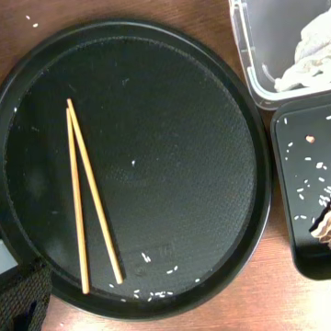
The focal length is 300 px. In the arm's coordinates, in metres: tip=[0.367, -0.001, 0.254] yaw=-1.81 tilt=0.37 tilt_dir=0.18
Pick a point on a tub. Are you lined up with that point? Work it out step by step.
Tub: pixel (253, 55)
Going straight down, the gripper lands at: (226, 174)
Offset right in the image: about 0.028 m
Offset up in the image: about 0.133 m
Image right, in the arm's axes = (cos(yaw), sin(yaw)) = (cos(-1.81), sin(-1.81)) = (-0.237, -0.972)
Image up, in the arm's axes = (-sin(yaw), cos(yaw)) = (0.972, -0.237)
Move = offset right * image right + offset up * image up = 0.028 * (-0.237, -0.972) + 0.133 * (0.972, -0.237) = (0.123, -0.059) m
New position = tip + move = (0.367, -0.001) + (0.123, -0.059) = (0.490, -0.060) m
Distance to move = sqrt(0.123^2 + (-0.059)^2) = 0.136 m
Lined up (within 0.02 m)? 0.136 >= 0.02, so no
